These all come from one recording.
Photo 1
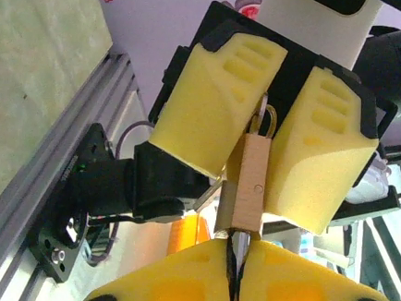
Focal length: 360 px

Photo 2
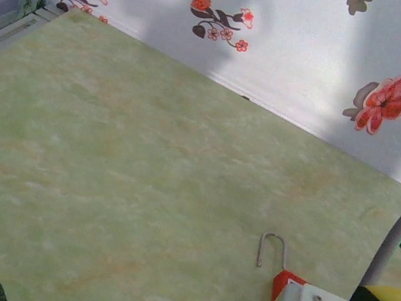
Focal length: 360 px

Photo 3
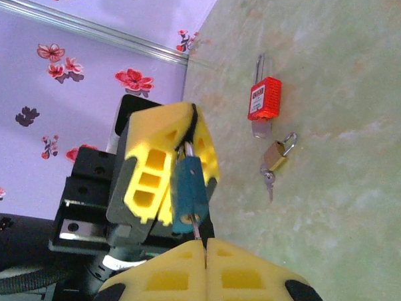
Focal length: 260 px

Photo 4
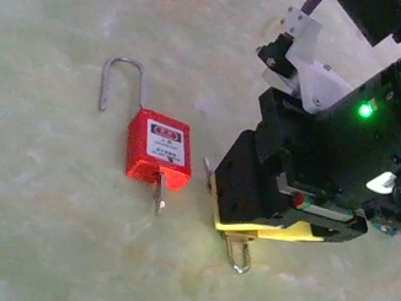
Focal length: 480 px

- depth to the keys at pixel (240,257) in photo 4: 32.5 centimeters
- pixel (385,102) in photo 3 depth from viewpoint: 18.7 centimeters
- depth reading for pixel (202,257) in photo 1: 8.1 centimeters
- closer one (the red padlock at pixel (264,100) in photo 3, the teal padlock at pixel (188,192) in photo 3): the teal padlock
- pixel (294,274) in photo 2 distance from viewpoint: 40.0 centimeters
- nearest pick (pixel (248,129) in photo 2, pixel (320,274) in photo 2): pixel (320,274) in photo 2
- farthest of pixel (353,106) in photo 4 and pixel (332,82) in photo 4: pixel (332,82) in photo 4
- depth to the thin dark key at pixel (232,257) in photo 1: 8.0 centimeters
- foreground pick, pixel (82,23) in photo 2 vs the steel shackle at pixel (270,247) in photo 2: the steel shackle at pixel (270,247) in photo 2
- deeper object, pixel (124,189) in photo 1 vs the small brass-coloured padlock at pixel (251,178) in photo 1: pixel (124,189) in photo 1
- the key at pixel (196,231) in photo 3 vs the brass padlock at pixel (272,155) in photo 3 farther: the brass padlock
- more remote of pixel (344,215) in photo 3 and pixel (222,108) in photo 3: pixel (222,108) in photo 3
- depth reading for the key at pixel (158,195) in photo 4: 30.9 centimeters
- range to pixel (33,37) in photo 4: 33.3 centimeters
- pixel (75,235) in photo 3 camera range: 14.8 centimeters
